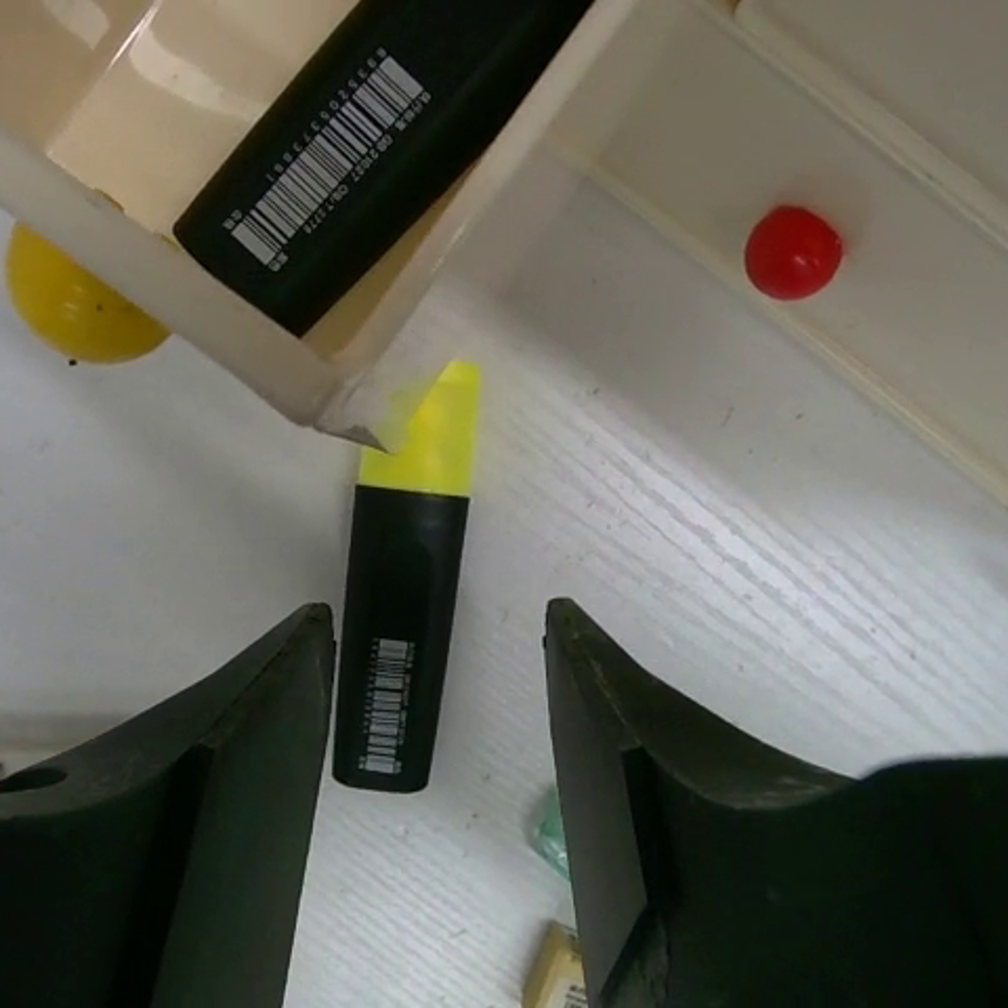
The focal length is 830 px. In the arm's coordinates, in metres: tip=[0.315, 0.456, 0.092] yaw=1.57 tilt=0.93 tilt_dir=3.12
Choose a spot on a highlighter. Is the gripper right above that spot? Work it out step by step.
Highlighter: pixel (410, 505)
Going straight down, the gripper lands at: (441, 603)
Offset right in the picture ≈ -0.007 m
Offset up in the picture ≈ 0.023 m
Picture right, in the arm's axes = (cos(yaw), sin(yaw)) = (cos(1.57), sin(1.57)) = (0.001, 1.000)
Picture up, in the arm's axes = (-sin(yaw), cos(yaw)) = (-1.000, 0.001)
Move = offset right × picture right + offset up × picture up = -0.007 × (0.001, 1.000) + 0.023 × (-1.000, 0.001) = (-0.023, -0.007) m
New position = tip + move = (0.315, 0.456) + (-0.023, -0.007) = (0.292, 0.449) m
Length of the move = √((-0.023)² + (-0.007)²) = 0.024 m
Lined up (within 0.02 m)? 0.024 ≥ 0.02, so no
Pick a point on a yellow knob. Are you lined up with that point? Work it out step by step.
Yellow knob: pixel (66, 303)
Going straight down, the gripper lands at: (441, 603)
Offset right in the picture ≈ -0.039 m
Offset up in the picture ≈ 0.038 m
Picture right, in the arm's axes = (cos(yaw), sin(yaw)) = (cos(1.57), sin(1.57)) = (0.001, 1.000)
Picture up, in the arm's axes = (-sin(yaw), cos(yaw)) = (-1.000, 0.001)
Move = offset right × picture right + offset up × picture up = -0.039 × (0.001, 1.000) + 0.038 × (-1.000, 0.001) = (-0.038, -0.039) m
New position = tip + move = (0.315, 0.456) + (-0.038, -0.039) = (0.277, 0.417) m
Length of the move = √((-0.038)² + (-0.039)²) = 0.054 m
Lined up (within 0.02 m)? 0.054 ≥ 0.02, so no
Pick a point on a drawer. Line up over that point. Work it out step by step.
Drawer: pixel (937, 320)
Going straight down, the gripper lands at: (441, 603)
Offset right in the picture ≈ 0.099 m
Offset up in the picture ≈ 0.057 m
Picture right, in the arm's axes = (cos(yaw), sin(yaw)) = (cos(1.57), sin(1.57)) = (0.001, 1.000)
Picture up, in the arm's axes = (-sin(yaw), cos(yaw)) = (-1.000, 0.001)
Move = offset right × picture right + offset up × picture up = 0.099 × (0.001, 1.000) + 0.057 × (-1.000, 0.001) = (-0.057, 0.099) m
New position = tip + move = (0.315, 0.456) + (-0.057, 0.099) = (0.258, 0.555) m
Length of the move = √((-0.057)² + 0.099²) = 0.114 m
Lined up to begin with (within 0.02 m)? 0.114 ≥ 0.02, so no
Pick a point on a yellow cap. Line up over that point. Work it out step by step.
Yellow cap: pixel (433, 463)
Going straight down, the gripper lands at: (441, 603)
Offset right in the picture ≈ -0.002 m
Offset up in the picture ≈ 0.033 m
Picture right, in the arm's axes = (cos(yaw), sin(yaw)) = (cos(1.57), sin(1.57)) = (0.001, 1.000)
Picture up, in the arm's axes = (-sin(yaw), cos(yaw)) = (-1.000, 0.001)
Move = offset right × picture right + offset up × picture up = -0.002 × (0.001, 1.000) + 0.033 × (-1.000, 0.001) = (-0.033, -0.002) m
New position = tip + move = (0.315, 0.456) + (-0.033, -0.002) = (0.282, 0.454) m
Length of the move = √((-0.033)² + (-0.002)²) = 0.033 m
Lined up to begin with (within 0.02 m)? 0.033 ≥ 0.02, so no
